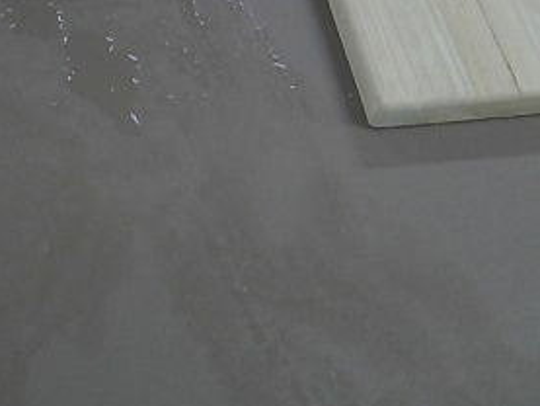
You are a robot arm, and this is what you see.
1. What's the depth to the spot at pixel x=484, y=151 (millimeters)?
398
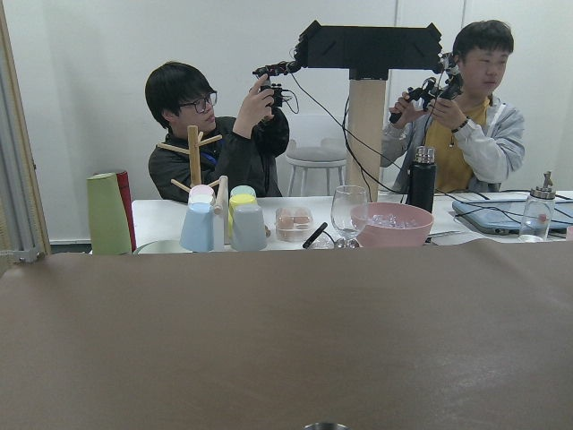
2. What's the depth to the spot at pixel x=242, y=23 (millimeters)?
2367
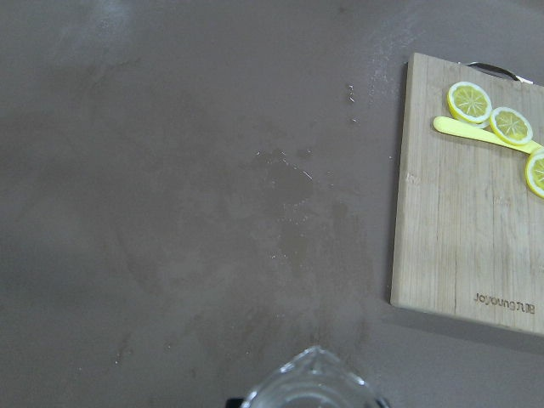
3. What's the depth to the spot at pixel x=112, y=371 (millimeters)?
354
